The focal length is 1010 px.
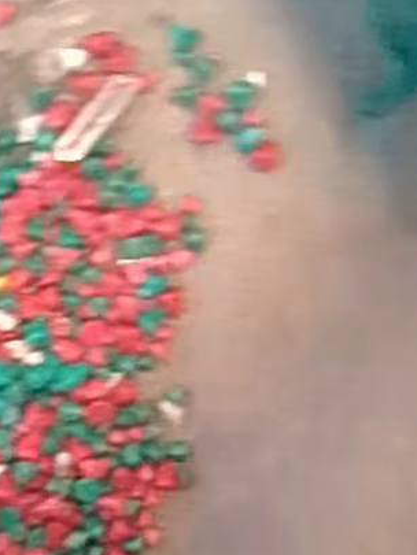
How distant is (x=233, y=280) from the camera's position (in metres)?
0.545

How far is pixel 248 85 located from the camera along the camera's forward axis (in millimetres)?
538

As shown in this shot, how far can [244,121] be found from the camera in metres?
0.540

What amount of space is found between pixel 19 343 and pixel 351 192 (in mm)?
192

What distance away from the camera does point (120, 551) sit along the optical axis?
522 millimetres

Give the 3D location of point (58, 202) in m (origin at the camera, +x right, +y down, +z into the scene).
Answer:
(-0.076, -0.038, 0.509)

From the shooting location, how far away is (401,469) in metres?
0.552

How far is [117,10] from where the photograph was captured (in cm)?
54.0

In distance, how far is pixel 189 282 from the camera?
0.546 m

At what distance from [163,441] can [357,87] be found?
21.0 cm

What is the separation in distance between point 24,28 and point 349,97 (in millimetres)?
173

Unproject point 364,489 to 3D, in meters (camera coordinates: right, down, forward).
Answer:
(0.084, 0.115, 0.549)

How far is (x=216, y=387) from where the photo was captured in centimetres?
54.5

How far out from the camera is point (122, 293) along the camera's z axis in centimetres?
52.6

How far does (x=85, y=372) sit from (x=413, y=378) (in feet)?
0.584

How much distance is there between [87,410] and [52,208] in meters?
0.106

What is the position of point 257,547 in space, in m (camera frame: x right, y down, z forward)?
(0.026, 0.146, 0.539)

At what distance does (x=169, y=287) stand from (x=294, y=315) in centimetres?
7.1
